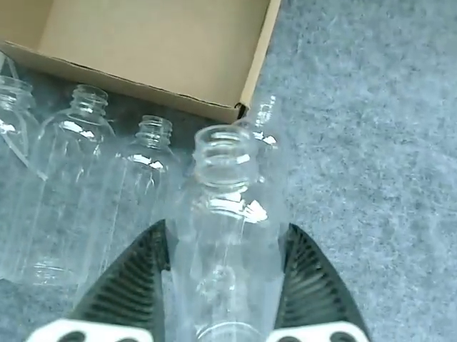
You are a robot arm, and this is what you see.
What's the minimum gripper opening that fits around the bottle at (50, 236)?
Answer:
The bottle at (50, 236): about 46 mm.
What's the real length of the bottle at (50, 236), longest dimension?
Answer:
I'd guess 122 mm.
So how far is the cardboard box at (189, 56) from the bottle at (50, 236)?
Answer:
My estimate is 144 mm.
